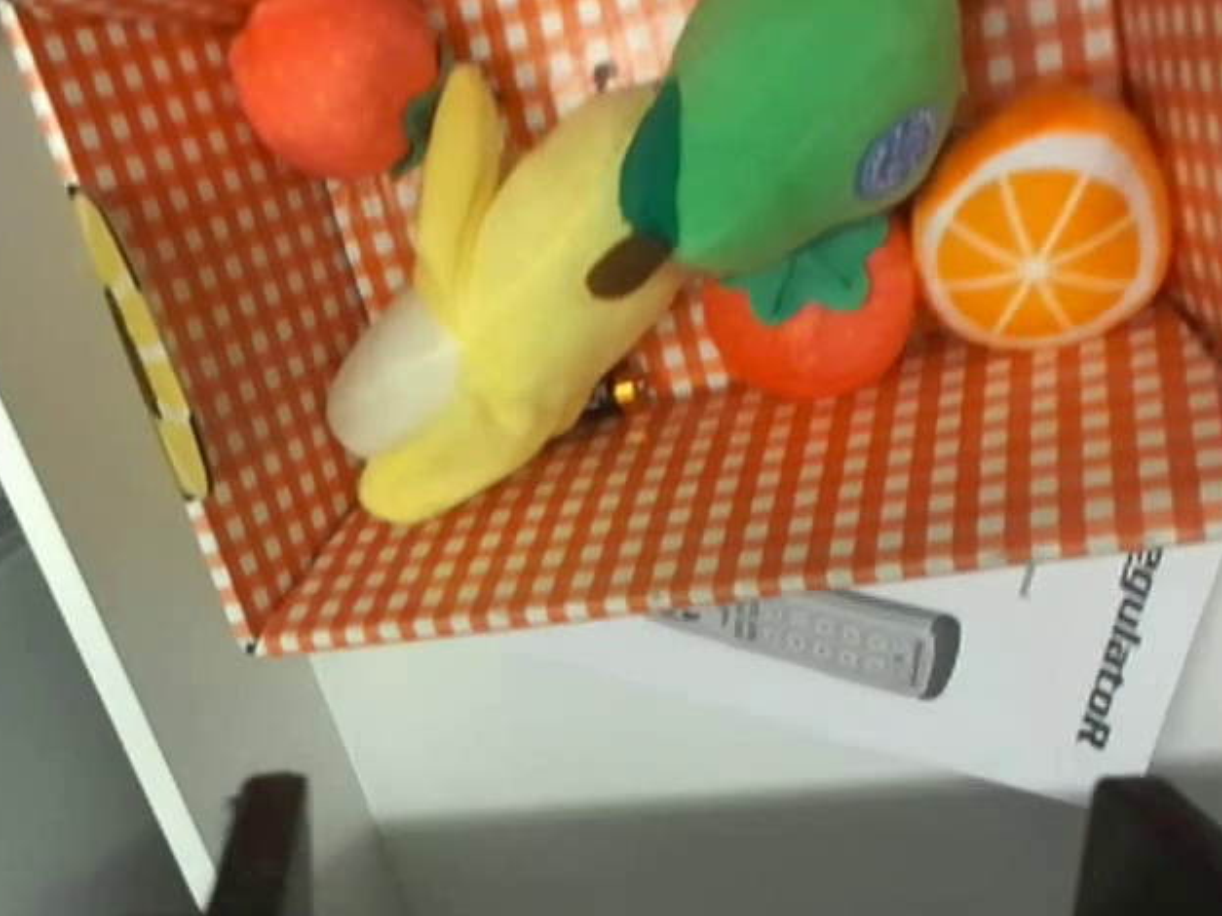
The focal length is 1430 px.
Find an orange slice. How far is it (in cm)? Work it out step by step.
Pixel: (1037, 238)
Endpoints: (989, 115), (1093, 337)
Apparent size = √((1093 − 989)² + (337 − 115)²) = 245 px
Real size ≈ 5.5 cm
Distance = focal length × real size ÷ apparent size = 1430 × 5.5 ÷ 245 = 32.1 cm
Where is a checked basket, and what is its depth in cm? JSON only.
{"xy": [798, 503], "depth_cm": 33.6}
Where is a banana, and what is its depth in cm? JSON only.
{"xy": [505, 306], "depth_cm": 35.3}
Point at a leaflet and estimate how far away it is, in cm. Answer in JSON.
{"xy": [1033, 696], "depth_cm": 40.1}
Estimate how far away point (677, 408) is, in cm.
39.6
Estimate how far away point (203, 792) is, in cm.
46.0
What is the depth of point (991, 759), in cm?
41.2
